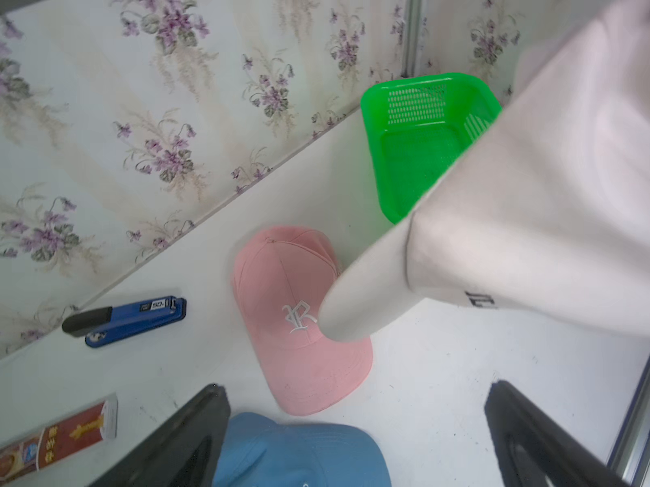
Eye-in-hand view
Input: i need the depth for the pink cap at (285,272)
(A) 139 centimeters
(B) 19 centimeters
(C) 37 centimeters
(D) 71 centimeters
Output: C
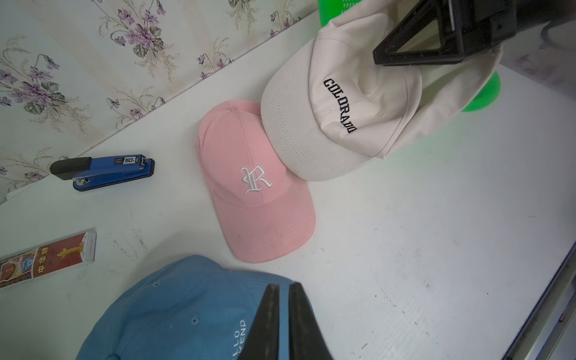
Input: i need the depth for the pink cap at (262,200)
(A) 31 centimeters
(B) 19 centimeters
(C) 12 centimeters
Output: A
